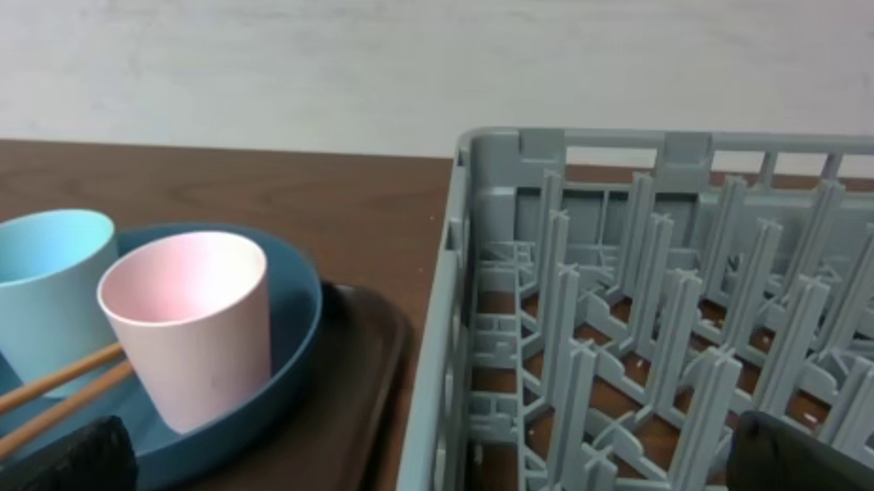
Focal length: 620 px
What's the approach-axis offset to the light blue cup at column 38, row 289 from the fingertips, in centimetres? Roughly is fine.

17

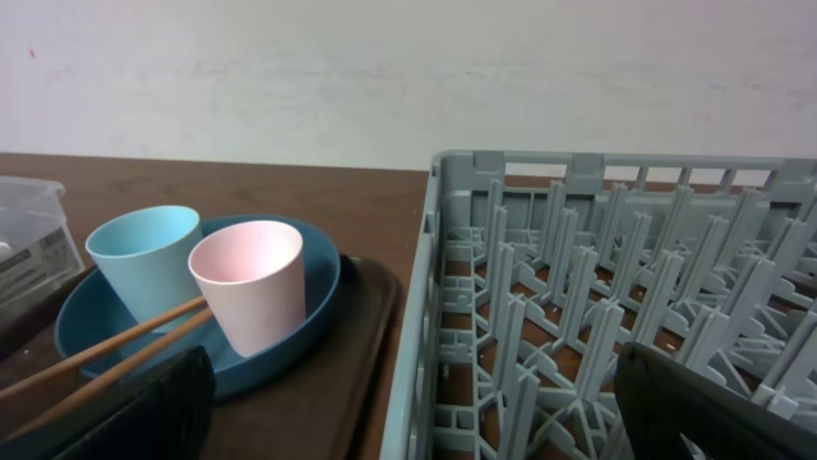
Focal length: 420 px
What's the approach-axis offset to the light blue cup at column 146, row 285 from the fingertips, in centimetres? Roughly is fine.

18

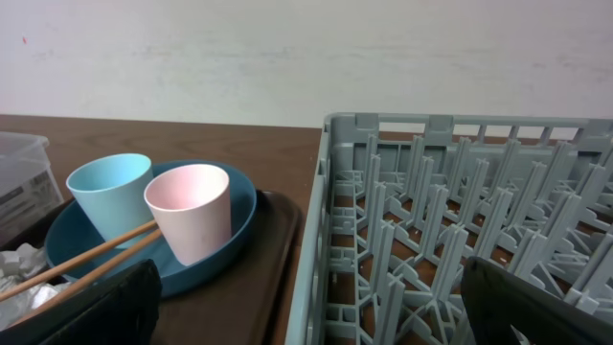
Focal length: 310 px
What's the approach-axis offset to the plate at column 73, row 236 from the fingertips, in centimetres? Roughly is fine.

18

